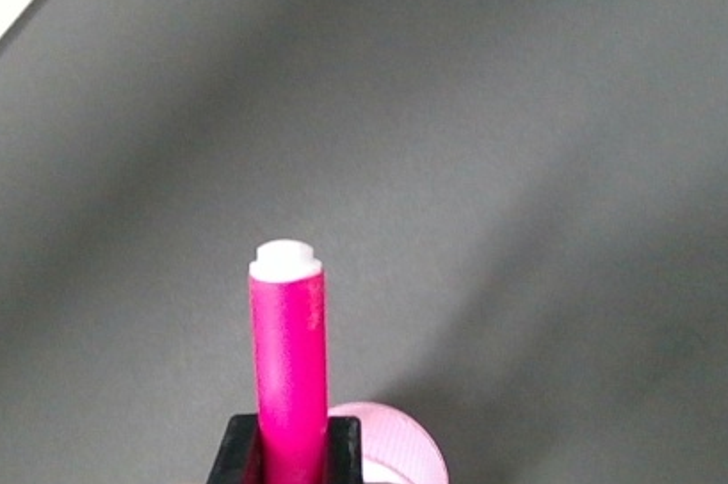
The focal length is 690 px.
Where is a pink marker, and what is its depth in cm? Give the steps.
Position in the image: (285, 276)
Edges: (263, 444), (323, 440)
Size in the image = √((323 − 263)² + (444 − 440)²) = 60 px
Actual size ≈ 1.3 cm
Depth = focal length × actual size ÷ size in the image = 690 × 1.3 ÷ 60 = 14.9 cm
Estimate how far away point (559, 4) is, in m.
0.34
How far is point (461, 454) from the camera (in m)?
0.34
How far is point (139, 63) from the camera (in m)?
0.37
